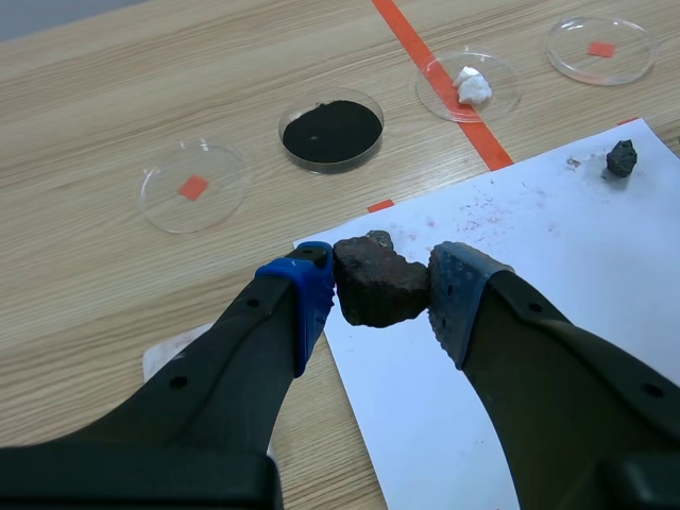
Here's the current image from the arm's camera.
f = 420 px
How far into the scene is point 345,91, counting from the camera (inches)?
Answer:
approx. 14.8 inches
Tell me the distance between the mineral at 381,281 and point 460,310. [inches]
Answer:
approx. 1.0 inches
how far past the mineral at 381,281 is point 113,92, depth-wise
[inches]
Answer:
approx. 10.9 inches
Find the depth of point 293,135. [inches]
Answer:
approx. 13.9 inches
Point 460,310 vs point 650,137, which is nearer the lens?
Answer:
point 460,310
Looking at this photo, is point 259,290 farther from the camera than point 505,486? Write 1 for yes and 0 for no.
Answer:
0
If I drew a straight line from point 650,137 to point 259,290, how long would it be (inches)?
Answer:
approx. 14.1 inches
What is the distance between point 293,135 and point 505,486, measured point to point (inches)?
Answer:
approx. 11.5 inches
